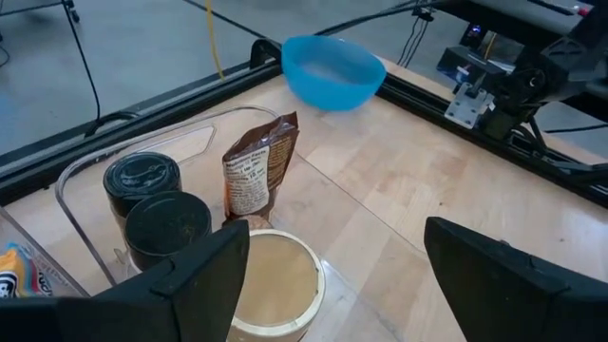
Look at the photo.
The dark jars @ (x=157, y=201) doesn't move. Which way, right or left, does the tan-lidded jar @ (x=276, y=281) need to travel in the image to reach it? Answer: left
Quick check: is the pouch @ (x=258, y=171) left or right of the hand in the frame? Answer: left
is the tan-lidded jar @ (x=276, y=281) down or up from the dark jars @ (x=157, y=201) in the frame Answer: down
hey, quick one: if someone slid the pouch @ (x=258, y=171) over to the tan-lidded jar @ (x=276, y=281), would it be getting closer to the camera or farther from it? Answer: closer
